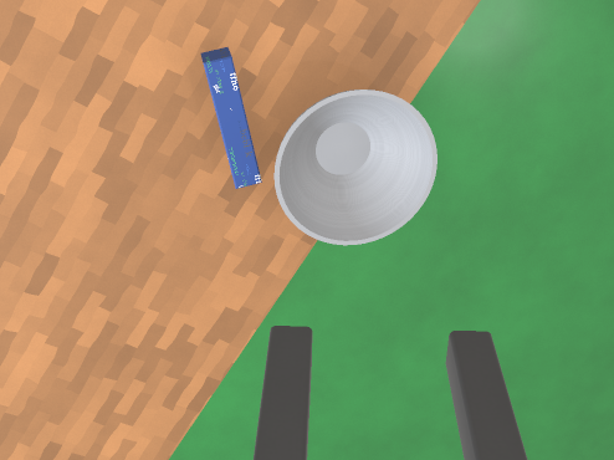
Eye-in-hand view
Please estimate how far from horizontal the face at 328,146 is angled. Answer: around 0 degrees
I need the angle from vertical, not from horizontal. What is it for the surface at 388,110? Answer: around 37 degrees
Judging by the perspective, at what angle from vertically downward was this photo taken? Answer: around 29 degrees
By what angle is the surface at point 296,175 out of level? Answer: around 48 degrees
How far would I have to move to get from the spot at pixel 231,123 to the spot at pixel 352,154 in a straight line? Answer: around 7.7 cm
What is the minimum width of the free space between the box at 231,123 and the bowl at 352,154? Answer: around 1.1 cm
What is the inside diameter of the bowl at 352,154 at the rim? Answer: around 8.3 cm
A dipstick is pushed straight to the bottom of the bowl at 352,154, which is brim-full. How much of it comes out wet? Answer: around 3.2 cm
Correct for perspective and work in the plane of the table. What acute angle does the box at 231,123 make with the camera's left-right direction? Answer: around 79 degrees
